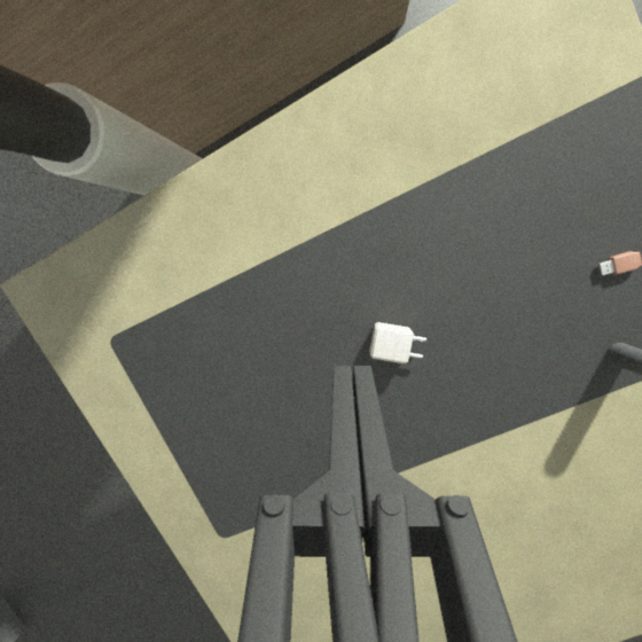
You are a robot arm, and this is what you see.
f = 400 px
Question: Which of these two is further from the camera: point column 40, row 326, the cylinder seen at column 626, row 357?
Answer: point column 40, row 326

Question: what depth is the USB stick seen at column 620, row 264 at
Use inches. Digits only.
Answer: 15.8

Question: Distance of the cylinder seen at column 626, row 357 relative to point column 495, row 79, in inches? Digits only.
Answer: 11.9

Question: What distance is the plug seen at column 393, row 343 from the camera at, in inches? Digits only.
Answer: 16.4

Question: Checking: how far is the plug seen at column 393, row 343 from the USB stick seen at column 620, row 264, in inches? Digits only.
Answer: 9.4

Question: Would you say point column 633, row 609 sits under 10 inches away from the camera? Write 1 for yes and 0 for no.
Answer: 0

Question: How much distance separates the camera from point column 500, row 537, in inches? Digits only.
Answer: 18.8

